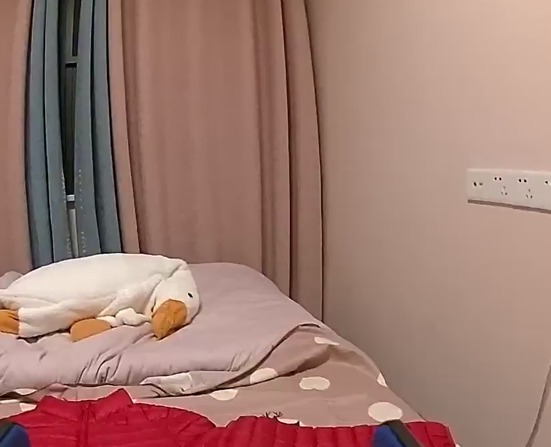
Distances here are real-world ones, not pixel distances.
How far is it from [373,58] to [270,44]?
491mm

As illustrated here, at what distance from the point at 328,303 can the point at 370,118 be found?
2.582 feet

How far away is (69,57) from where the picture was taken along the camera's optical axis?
1.44 meters

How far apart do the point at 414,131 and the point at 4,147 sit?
1.44m

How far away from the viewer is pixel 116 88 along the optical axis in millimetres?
1404

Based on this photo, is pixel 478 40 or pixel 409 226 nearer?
pixel 478 40

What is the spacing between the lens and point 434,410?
106.0 centimetres

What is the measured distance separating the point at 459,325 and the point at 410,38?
2.744 feet

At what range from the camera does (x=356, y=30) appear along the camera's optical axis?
1382 mm

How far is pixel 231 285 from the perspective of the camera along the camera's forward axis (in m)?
1.30

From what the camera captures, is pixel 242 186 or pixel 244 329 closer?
pixel 244 329

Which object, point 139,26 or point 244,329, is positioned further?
point 139,26

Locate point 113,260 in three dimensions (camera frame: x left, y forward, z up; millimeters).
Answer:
(421, 1009, -90)

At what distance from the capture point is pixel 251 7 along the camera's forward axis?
1579 millimetres

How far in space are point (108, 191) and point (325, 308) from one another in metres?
1.01

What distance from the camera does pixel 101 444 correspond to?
1.643 ft

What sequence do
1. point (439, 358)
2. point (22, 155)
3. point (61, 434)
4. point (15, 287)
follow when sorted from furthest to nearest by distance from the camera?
point (22, 155), point (439, 358), point (15, 287), point (61, 434)

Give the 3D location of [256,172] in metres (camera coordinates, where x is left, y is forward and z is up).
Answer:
(0.070, 1.617, 0.204)

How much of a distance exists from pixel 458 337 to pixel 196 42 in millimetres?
1395

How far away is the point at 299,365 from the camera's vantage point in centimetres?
81.3

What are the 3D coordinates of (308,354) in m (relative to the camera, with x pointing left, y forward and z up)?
(-0.075, 0.832, -0.273)

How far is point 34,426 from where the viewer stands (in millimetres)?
517

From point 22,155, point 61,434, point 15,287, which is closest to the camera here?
point 61,434
